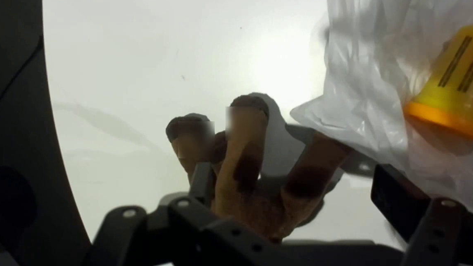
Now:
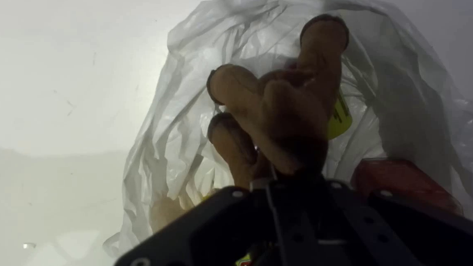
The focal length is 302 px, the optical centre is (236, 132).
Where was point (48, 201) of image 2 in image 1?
[206, 73]
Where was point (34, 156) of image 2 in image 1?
[196, 9]
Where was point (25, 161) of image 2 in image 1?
[185, 18]
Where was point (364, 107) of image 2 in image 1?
out of view
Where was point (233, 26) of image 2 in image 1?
out of view
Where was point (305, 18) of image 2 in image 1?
out of view
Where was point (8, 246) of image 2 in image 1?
[151, 137]
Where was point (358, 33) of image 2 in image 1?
out of view
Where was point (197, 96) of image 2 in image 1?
out of view
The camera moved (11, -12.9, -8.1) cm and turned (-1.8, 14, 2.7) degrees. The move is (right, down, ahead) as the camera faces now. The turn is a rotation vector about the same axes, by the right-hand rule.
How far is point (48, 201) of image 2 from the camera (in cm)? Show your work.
Same point in image 1: (206, 73)
Lens distortion: small
Corrected for the turn = (206, 73) rotated by (1.8, -14, -2.7) degrees = (124, 63)
Shift in y = 63 - 201 = -138 px
Pixels from centre = 63 - 132 = -69 px
Depth = (focal length × move down - pixels from centre × move ahead) / shift = (302 × (-12.9) - (-69) × (-8.1)) / (-138) = (-3895.8 - 558.9) / (-138) = -4454.7 / (-138) = 32.3 cm
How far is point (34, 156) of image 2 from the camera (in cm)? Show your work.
Same point in image 1: (196, 9)
Lens distortion: small
Corrected for the turn = (196, 9) rotated by (1.8, -14, -2.7) degrees = (109, -7)
Shift in y = -7 - 156 = -163 px
Pixels from centre = -7 - 132 = -139 px
Depth = (focal length × move down - pixels from centre × move ahead) / shift = (302 × (-12.9) - (-139) × (-8.1)) / (-163) = (-3895.8 - 1125.9) / (-163) = -5021.7 / (-163) = 30.8 cm
